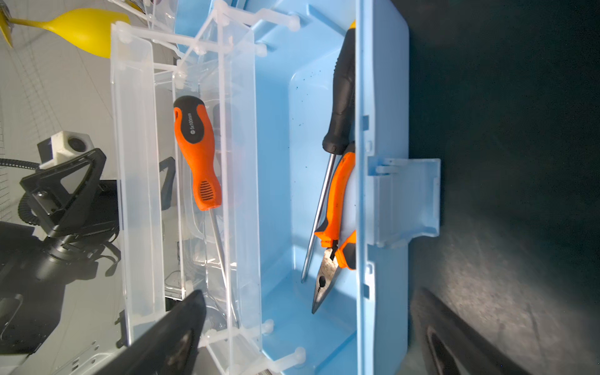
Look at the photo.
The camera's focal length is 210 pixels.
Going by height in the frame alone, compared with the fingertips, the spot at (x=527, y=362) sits lower.
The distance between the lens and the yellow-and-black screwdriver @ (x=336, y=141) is 0.175 m.
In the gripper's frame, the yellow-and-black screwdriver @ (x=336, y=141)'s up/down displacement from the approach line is 0.040 m up.
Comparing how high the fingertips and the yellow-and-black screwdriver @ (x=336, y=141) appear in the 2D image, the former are lower.
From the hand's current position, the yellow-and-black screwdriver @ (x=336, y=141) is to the right.
